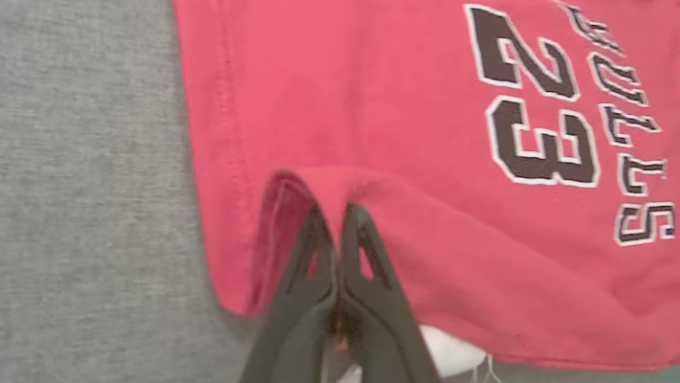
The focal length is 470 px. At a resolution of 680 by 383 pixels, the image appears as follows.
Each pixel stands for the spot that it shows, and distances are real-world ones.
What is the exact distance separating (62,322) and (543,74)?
24.2cm

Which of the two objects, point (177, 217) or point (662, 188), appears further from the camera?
point (662, 188)

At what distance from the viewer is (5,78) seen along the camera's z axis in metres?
0.120

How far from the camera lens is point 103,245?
0.122 metres

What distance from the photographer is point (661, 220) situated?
10.65 inches

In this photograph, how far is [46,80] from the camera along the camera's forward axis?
125mm

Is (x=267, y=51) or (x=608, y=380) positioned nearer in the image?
(x=267, y=51)

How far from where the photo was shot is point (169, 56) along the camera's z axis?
0.145m

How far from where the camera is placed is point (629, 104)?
287mm

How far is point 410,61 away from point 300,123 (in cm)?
6.8

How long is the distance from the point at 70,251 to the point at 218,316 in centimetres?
4.3

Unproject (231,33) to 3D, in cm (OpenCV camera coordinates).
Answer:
(-3.6, -5.3, 15.6)

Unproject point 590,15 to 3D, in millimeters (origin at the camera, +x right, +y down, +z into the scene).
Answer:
(163, -115, 299)

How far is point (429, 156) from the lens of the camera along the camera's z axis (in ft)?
0.621

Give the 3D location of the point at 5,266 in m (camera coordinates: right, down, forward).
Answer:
(-0.080, 0.018, 0.110)

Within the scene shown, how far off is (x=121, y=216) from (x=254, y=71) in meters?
0.064

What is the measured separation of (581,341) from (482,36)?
0.146 metres

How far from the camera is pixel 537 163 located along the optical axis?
0.223m

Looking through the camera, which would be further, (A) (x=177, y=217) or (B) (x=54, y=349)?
(A) (x=177, y=217)

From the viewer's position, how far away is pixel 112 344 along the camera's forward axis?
11.9 centimetres

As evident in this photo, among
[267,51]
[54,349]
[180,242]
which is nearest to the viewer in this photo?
[54,349]

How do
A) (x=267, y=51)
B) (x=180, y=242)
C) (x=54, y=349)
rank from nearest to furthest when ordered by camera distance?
(x=54, y=349)
(x=180, y=242)
(x=267, y=51)
